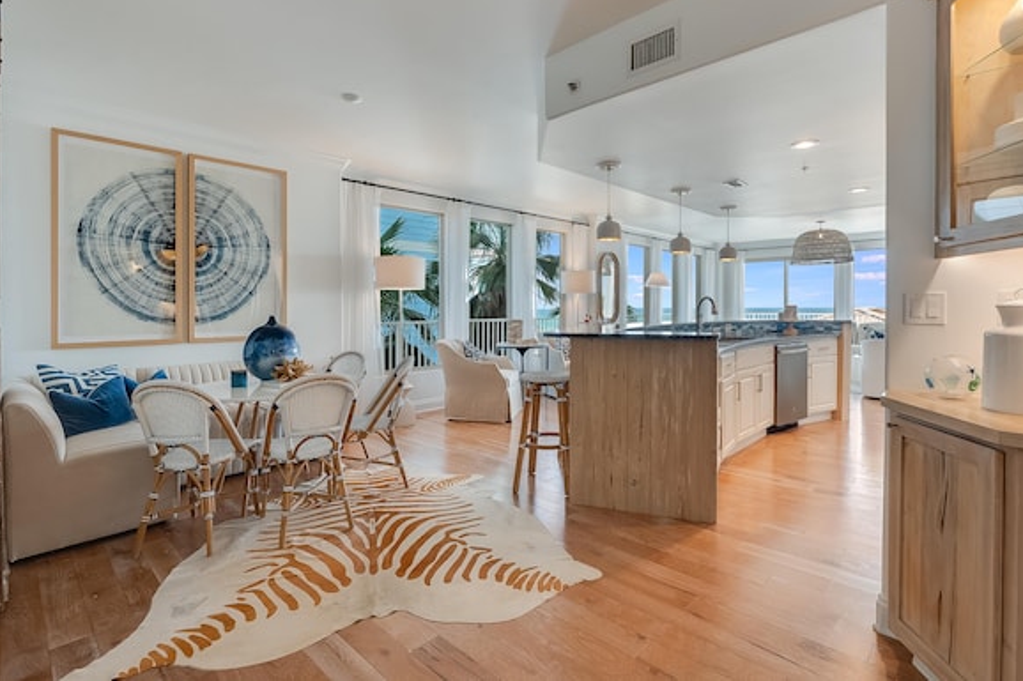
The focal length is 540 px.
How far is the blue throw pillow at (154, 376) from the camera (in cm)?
363.3
